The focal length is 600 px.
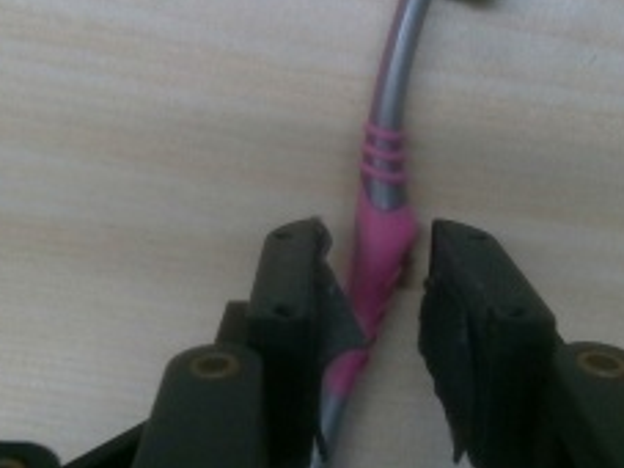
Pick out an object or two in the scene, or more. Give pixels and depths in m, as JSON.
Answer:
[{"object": "toothbrush", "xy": [380, 180], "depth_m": 0.112}]

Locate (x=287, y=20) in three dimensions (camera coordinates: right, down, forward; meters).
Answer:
(-0.005, -0.040, 0.112)

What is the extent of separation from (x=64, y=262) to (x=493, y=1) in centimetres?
10.2

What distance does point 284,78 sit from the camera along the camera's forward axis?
115 millimetres

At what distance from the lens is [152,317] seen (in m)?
0.131

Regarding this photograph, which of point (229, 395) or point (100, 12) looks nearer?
point (229, 395)

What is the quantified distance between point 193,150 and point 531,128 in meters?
0.066

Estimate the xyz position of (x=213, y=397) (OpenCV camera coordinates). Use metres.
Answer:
(-0.010, 0.017, 0.063)

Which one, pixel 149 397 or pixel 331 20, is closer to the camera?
pixel 331 20

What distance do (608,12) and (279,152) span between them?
2.56 inches

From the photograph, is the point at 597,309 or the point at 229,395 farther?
the point at 597,309

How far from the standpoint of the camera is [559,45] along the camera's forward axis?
0.107 metres

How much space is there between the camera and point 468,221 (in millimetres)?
117

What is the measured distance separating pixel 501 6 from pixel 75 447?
0.134 meters

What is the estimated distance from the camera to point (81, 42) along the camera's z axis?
118 mm

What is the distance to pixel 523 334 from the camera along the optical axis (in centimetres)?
7.0

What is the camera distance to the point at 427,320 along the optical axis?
94 millimetres

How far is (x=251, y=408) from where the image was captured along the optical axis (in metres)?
0.062
